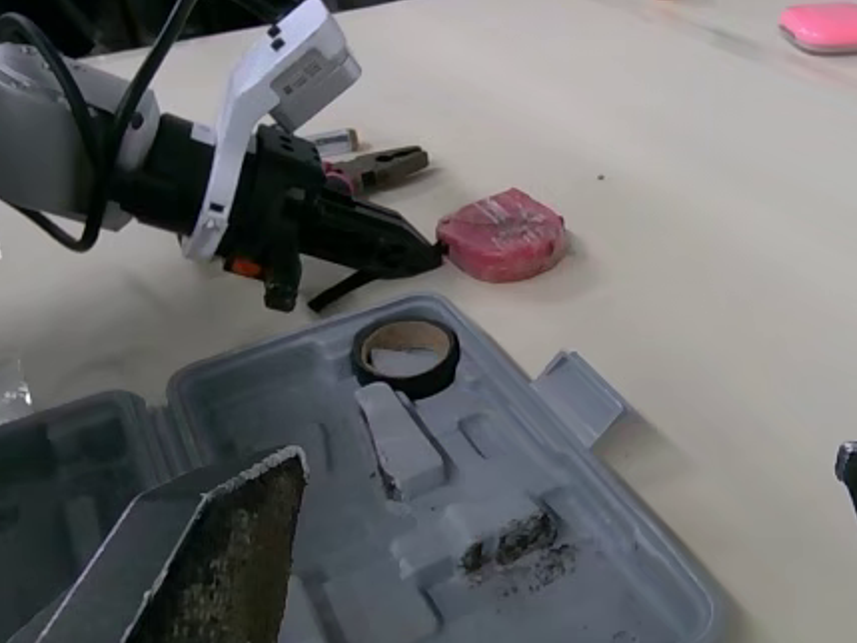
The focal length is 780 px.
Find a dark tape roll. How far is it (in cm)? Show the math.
Position in the image: (406, 334)
Opposite edges: (352, 358), (458, 358)
Size in pixels = 458 - 352 = 106 px
Actual size ~ 4.2 cm
Distance = focal length * actual size / size in pixels = 780 * 4.2 / 106 = 30.9 cm
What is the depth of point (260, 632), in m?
0.084
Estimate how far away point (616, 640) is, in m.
0.223
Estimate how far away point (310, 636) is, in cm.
21.6
